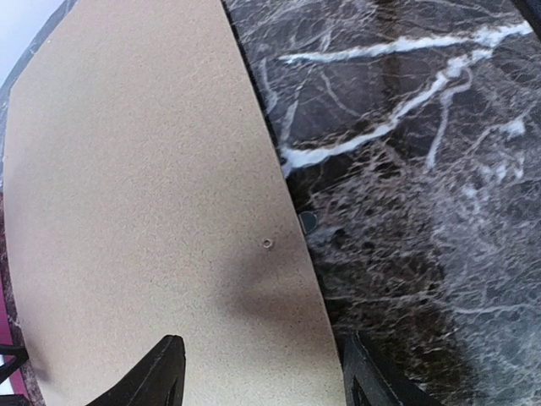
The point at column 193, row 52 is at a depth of 0.14m.
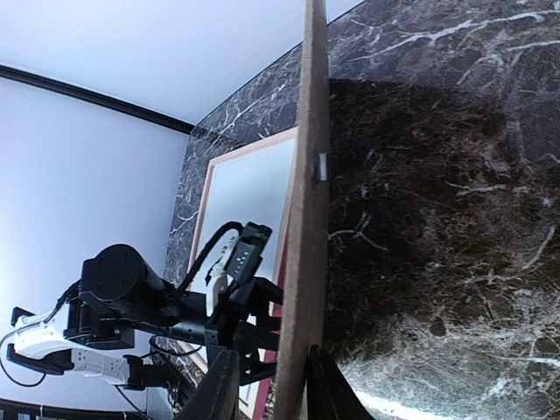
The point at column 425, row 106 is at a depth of 0.28m.
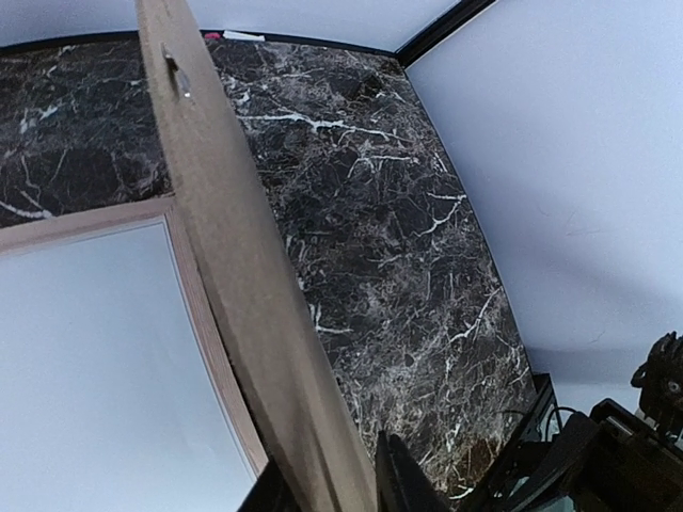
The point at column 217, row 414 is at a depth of 0.28m.
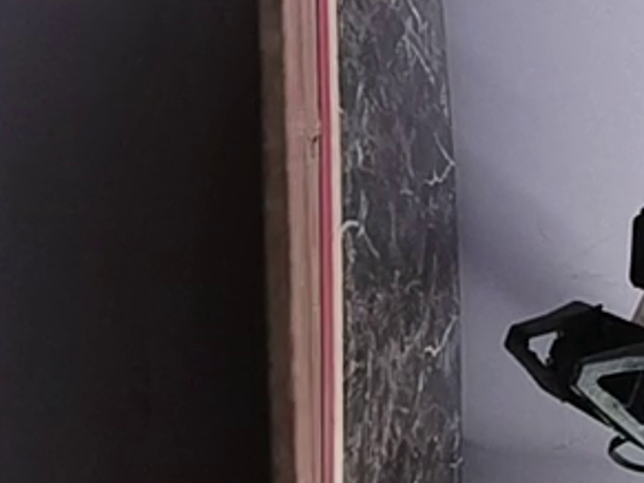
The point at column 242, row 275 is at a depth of 0.32m.
